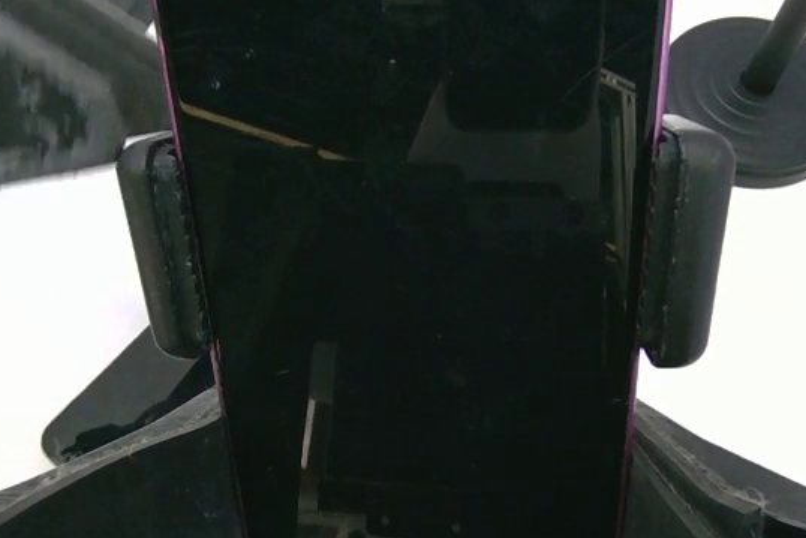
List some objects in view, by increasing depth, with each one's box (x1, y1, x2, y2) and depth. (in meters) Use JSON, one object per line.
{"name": "black flat plastic object", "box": [640, 115, 736, 369], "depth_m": 0.082}
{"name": "black phone holder", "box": [118, 117, 734, 367], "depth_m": 0.083}
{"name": "black flat plastic object", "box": [40, 328, 214, 465], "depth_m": 0.317}

